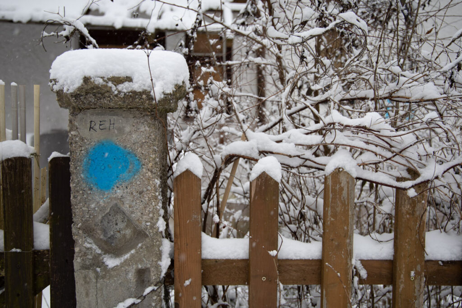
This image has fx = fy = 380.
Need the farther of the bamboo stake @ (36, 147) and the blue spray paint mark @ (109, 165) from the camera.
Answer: The bamboo stake
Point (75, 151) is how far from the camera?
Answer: 1.22 metres
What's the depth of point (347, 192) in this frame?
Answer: 1.29 metres
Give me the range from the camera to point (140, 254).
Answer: 1.25 metres
